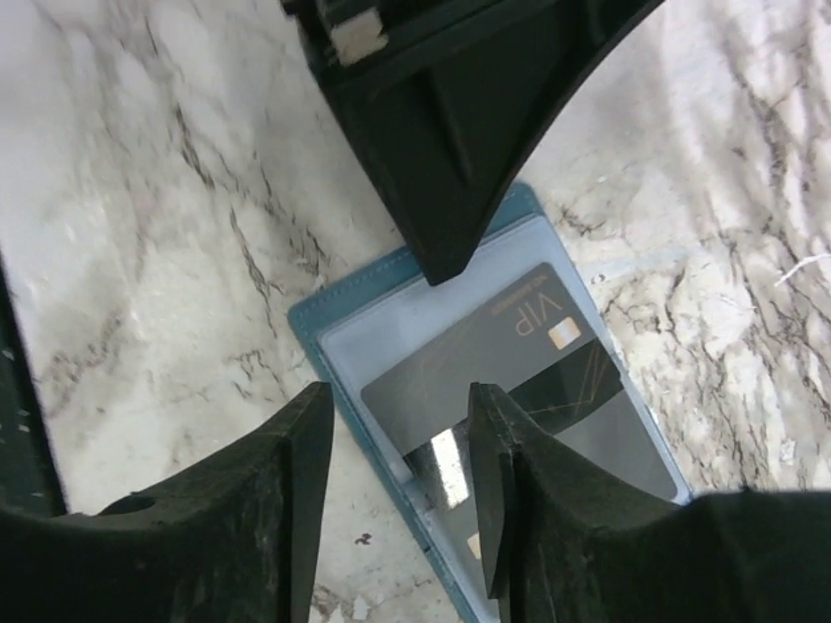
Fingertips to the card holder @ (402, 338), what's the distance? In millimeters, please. ~64 millimeters
